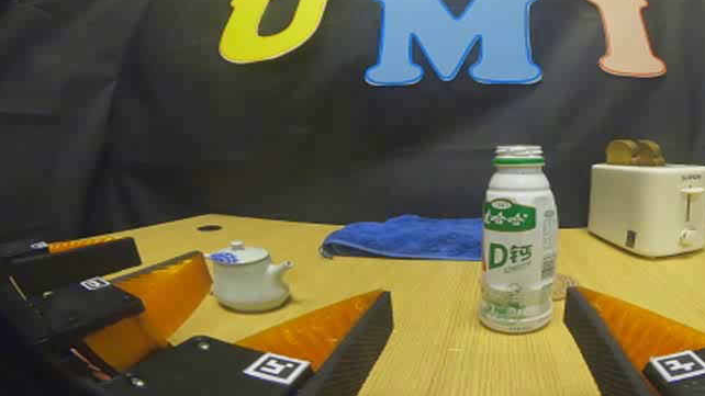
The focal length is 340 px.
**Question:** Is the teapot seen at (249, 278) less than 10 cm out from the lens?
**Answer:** no

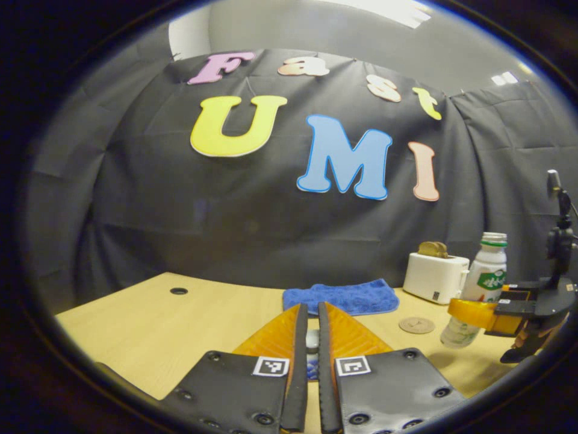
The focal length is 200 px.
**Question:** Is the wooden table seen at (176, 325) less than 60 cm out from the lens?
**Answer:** yes

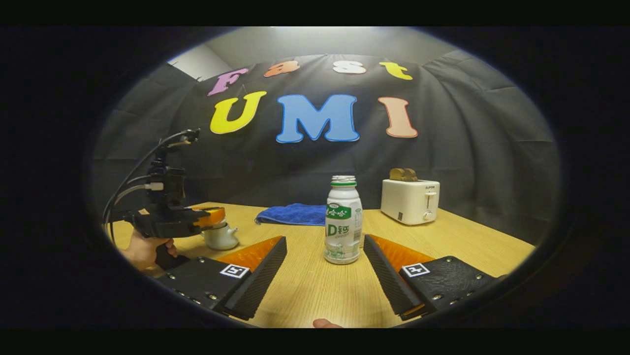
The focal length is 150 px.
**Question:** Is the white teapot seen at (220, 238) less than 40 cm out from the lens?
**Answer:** yes

